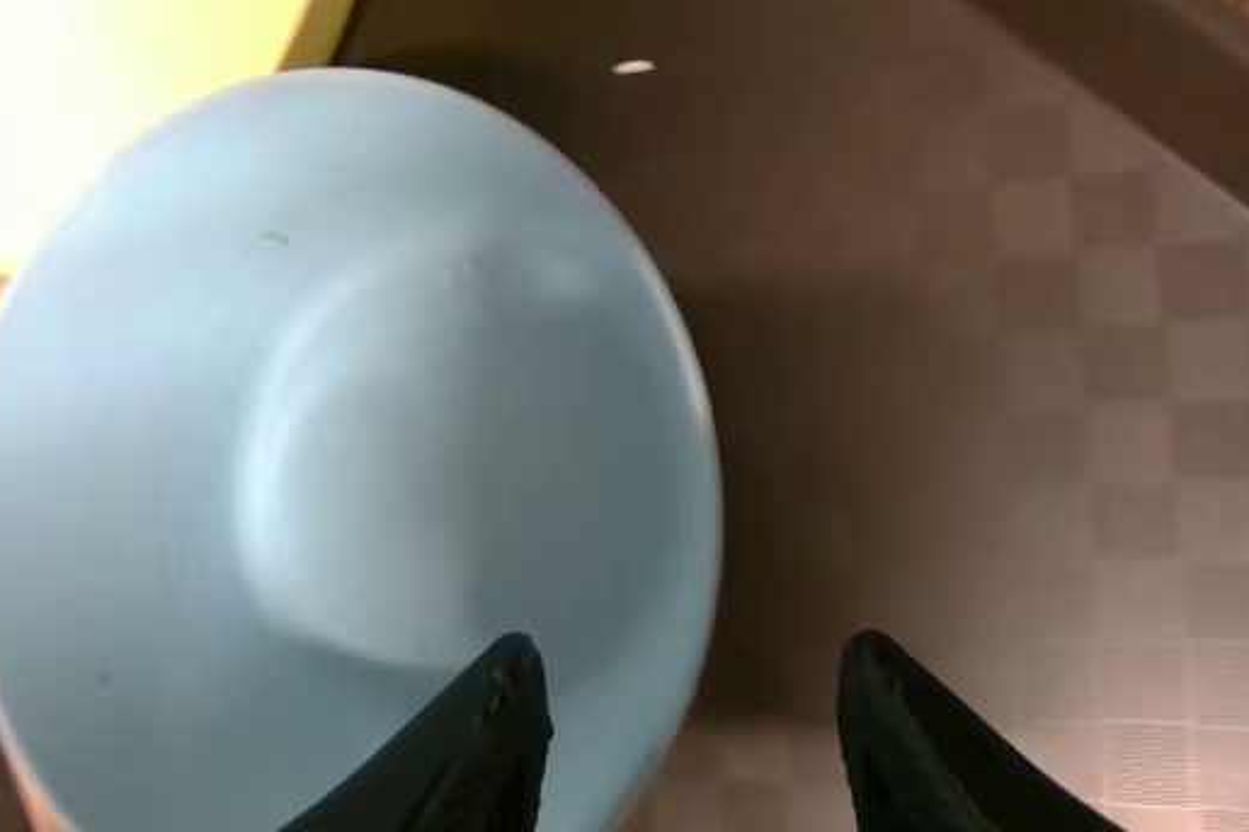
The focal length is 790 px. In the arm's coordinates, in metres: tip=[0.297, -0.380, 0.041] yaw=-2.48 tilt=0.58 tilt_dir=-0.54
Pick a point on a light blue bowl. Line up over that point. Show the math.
Light blue bowl: at (316, 420)
Spot straight below the gripper: (733, 608)
Offset right in the image ≈ -0.067 m
Offset up in the image ≈ 0.032 m
Image right, in the arm's axes = (cos(yaw), sin(yaw)) = (cos(-2.48), sin(-2.48)) = (-0.789, -0.614)
Image up, in the arm's axes = (-sin(yaw), cos(yaw)) = (0.614, -0.789)
Move = offset right · image right + offset up · image up = -0.067 · (-0.789, -0.614) + 0.032 · (0.614, -0.789) = (0.073, 0.016) m
Goal = tip + move = (0.297, -0.380) + (0.073, 0.016) = (0.370, -0.364) m
Distance to move = √(0.073² + 0.016²) = 0.075 m
Lined up to begin with (within 0.02 m)? 0.075 ≥ 0.02, so no
